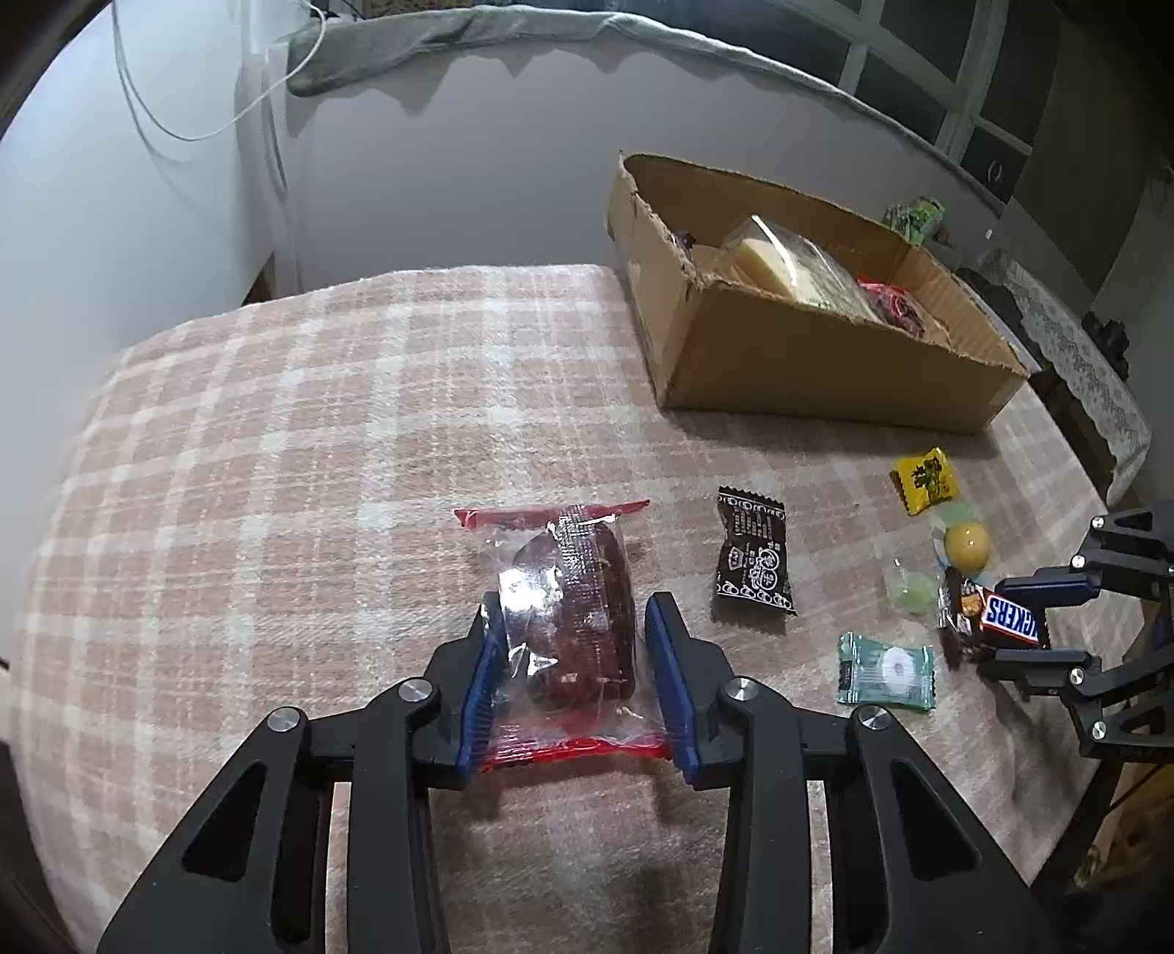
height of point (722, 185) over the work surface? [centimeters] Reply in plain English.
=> Relative to the work surface, the height of point (722, 185) is 5.5 centimetres.
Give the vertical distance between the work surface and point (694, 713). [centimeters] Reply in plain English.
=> Relative to the work surface, the height of point (694, 713) is 5.0 centimetres.
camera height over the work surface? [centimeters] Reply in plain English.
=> The camera is 13.0 centimetres above the work surface.
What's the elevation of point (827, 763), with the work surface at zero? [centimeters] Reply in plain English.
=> Relative to the work surface, the height of point (827, 763) is 5.7 centimetres.
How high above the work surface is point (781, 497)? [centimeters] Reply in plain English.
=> Point (781, 497) is 0.0 centimetres above the work surface.
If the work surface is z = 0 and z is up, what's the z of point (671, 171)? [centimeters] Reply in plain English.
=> Measured up from the work surface, point (671, 171) is at 5.7 centimetres.
